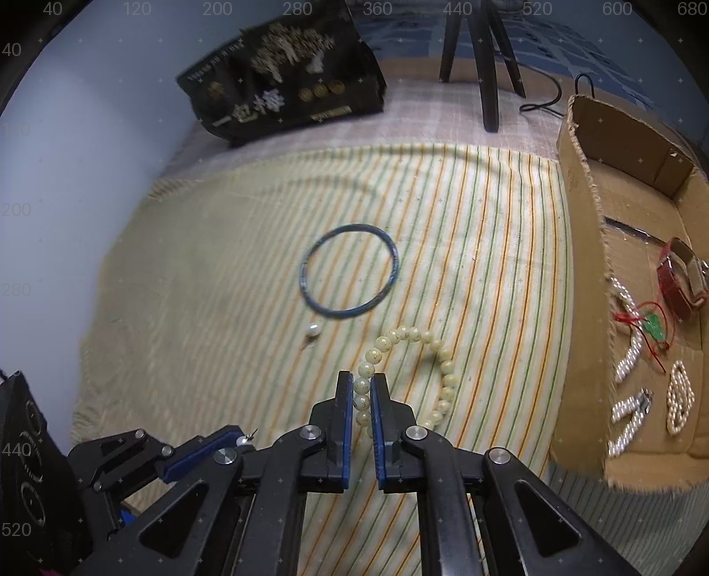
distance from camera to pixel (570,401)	10.5 cm
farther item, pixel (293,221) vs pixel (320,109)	pixel (320,109)
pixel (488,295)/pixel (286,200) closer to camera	pixel (488,295)
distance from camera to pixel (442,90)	24.2 cm
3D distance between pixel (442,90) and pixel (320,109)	15.2 cm
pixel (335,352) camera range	16.3 cm
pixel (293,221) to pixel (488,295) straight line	15.9 cm
